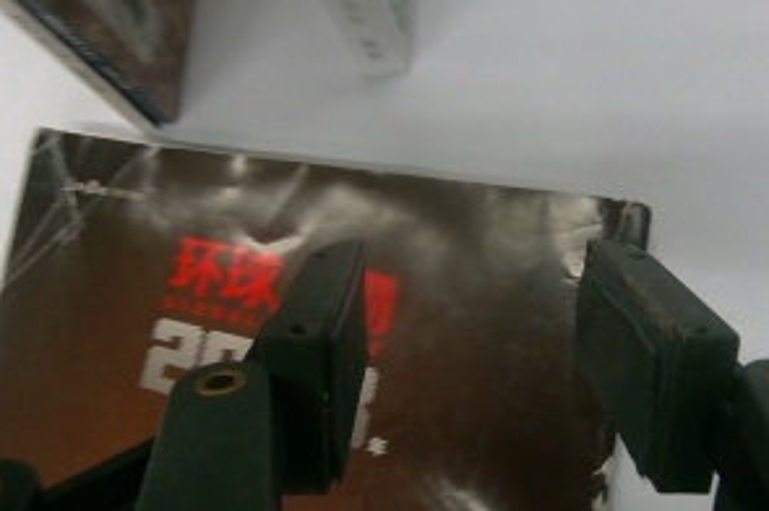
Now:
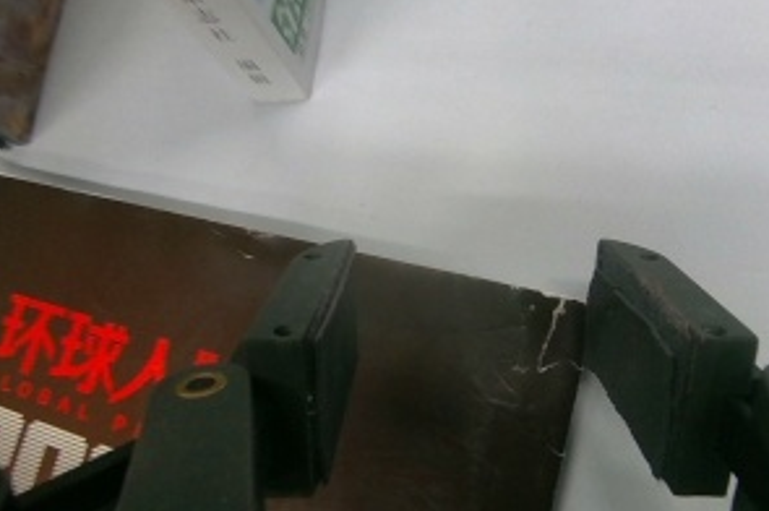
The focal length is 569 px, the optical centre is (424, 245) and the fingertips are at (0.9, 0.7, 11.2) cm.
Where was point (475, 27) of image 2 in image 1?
[540, 12]
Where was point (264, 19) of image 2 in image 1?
[387, 7]
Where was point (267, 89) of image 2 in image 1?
[378, 64]
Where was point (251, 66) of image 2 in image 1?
[372, 44]
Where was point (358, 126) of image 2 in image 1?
[451, 90]
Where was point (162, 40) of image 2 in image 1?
[281, 33]
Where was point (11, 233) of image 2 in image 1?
[176, 190]
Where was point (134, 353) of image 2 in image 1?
[287, 274]
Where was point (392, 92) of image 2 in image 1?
[477, 63]
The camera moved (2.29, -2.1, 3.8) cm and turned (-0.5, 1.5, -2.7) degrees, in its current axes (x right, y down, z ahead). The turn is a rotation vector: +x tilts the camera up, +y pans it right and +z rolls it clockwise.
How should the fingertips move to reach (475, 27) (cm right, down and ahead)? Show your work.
Match in image 1: (540, 12)
Lens distortion: small
Corrected for the turn = (540, 12) rotated by (0.5, -1.5, 2.7) degrees = (536, 13)
Parallax in x = 536 - 475 = 61 px
Pixels from centre = 536 - 424 = 112 px
Depth = (focal length × move right - pixels from centre × move ahead) / parallax = (569 × 2.29 - 112 × 3.8) / 61 = (1303.01 - 425.6) / 61 = 877.41 / 61 = 14.4 cm
Right of the camera = (x - centre x) × depth / focal length = (475 - 424) × 14.4 / 569 = 1.3 cm
Down from the camera = (y - centre y) × depth / focal length = (27 - 245) × 14.4 / 569 = -5.5 cm
Offset = (right, down, depth) - fingertips = (1.3, -5.5, 14.4) - (0.9, 0.7, 11.2) = (0.4, -6.2, 3.2) cm
Between the fingers? no
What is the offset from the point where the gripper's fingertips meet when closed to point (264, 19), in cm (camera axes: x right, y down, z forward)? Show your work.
Match in image 1: (387, 7)
Lens distortion: small
Corrected for the turn = (387, 7) rotated by (0.5, -1.5, 2.7) degrees = (383, -1)
Parallax in x = 383 - 264 = 119 px
Pixels from centre = 383 - 424 = -41 px
Depth = (focal length × move right - pixels from centre × move ahead) / parallax = (569 × 2.29 - (-41) × 3.8) / 119 = (1303.01 - (-155.8)) / 119 = 1458.81 / 119 = 12.3 cm
Right of the camera = (x - centre x) × depth / focal length = (264 - 424) × 12.3 / 569 = -3.5 cm
Down from the camera = (y - centre y) × depth / focal length = (19 - 245) × 12.3 / 569 = -4.9 cm
Offset = (right, down, depth) - fingertips = (-3.5, -4.9, 12.3) - (0.9, 0.7, 11.2) = (-4.4, -5.6, 1.1) cm
Between the fingers? no
